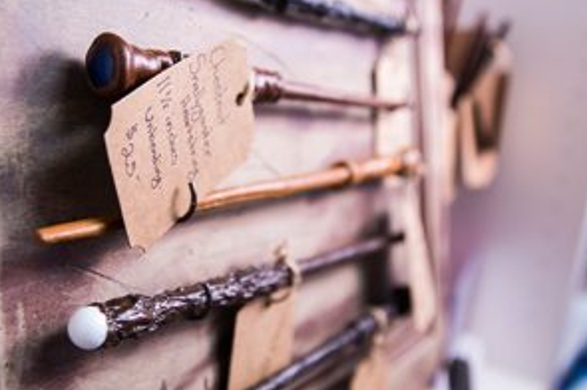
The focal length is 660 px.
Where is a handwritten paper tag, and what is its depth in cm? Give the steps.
Position in the image: (180, 138)
Opposite edges: (124, 225), (237, 44)
Apparent size = sqrt((237 - 124)**2 + (225 - 44)**2) = 213 px
Real size ~ 10.1 cm
Distance = focal length * real size / apparent size = 660 * 10.1 / 213 = 31.3 cm
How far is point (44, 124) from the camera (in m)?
0.292
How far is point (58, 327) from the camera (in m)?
0.299
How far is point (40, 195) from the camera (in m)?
0.292
